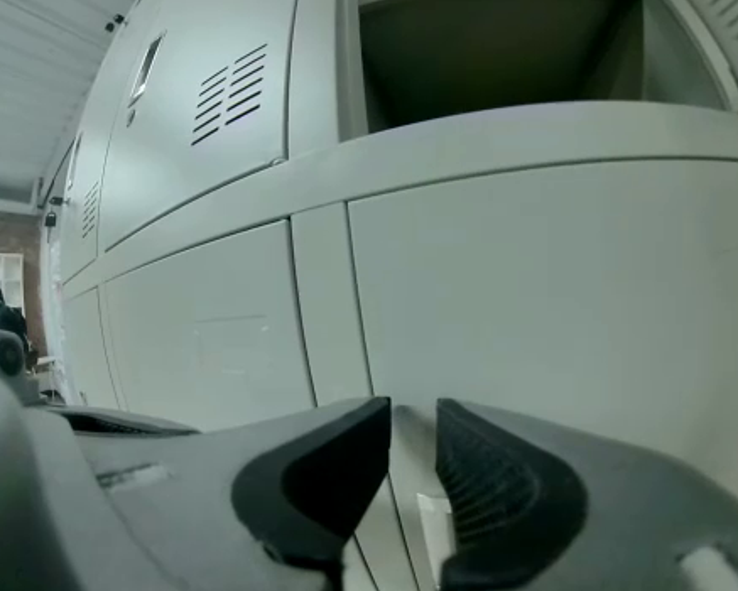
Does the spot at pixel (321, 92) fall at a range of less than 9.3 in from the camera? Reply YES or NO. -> YES.
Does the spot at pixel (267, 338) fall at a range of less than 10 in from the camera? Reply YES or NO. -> YES.
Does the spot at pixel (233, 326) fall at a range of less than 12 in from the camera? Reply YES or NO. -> YES.
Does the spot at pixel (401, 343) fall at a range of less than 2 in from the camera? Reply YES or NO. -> NO.
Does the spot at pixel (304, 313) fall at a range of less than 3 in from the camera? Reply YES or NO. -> NO.
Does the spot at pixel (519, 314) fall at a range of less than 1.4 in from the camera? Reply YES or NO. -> NO.
